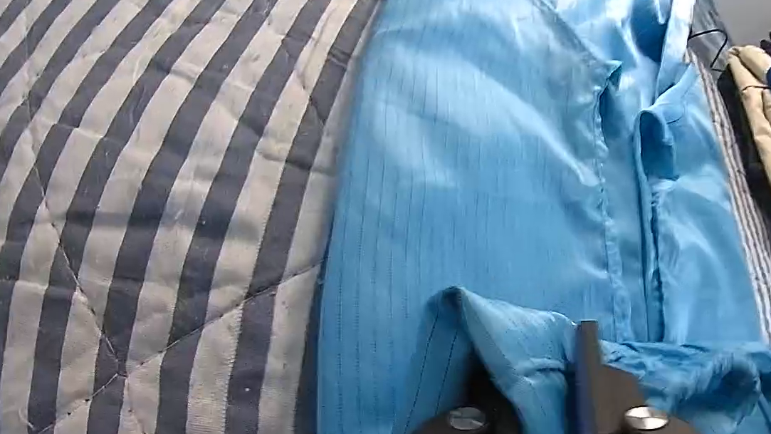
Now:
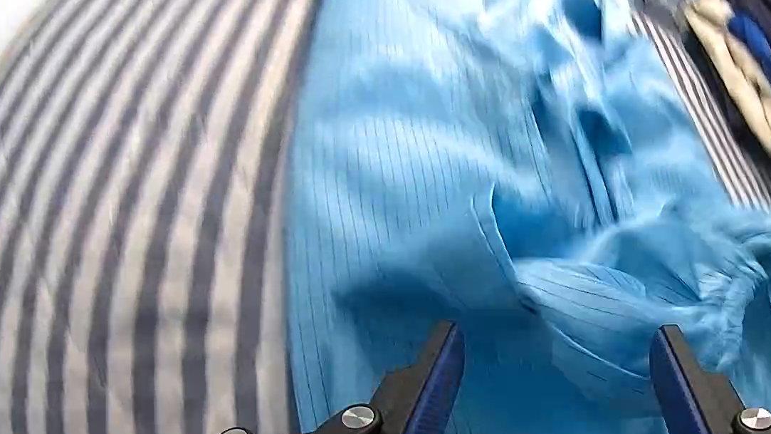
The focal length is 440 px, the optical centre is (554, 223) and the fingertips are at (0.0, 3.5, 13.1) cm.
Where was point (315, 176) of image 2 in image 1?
[387, 99]
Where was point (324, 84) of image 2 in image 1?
[409, 11]
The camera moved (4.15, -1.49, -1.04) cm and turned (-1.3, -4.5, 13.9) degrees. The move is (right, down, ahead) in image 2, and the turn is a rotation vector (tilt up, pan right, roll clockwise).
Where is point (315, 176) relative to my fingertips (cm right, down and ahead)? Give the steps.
Match in image 1: (387, 99)
Lens distortion: too large to triangulate
Depth: about 16.5 cm
Right of the camera: about -10.1 cm
Down from the camera: about -2.0 cm
From the fingertips = (right, down, depth) - fingertips = (-10.1, -2.0, 16.5) - (0.0, 3.5, 13.1) = (-10.1, -5.5, 3.4) cm
Between the fingers? no
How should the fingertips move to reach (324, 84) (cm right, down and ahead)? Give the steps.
Match in image 1: (409, 11)
Lens distortion: too large to triangulate
Depth: about 18.9 cm
Right of the camera: about -11.4 cm
Down from the camera: about -6.9 cm
From the fingertips = (right, down, depth) - fingertips = (-11.4, -6.9, 18.9) - (0.0, 3.5, 13.1) = (-11.4, -10.4, 5.8) cm
Between the fingers? no
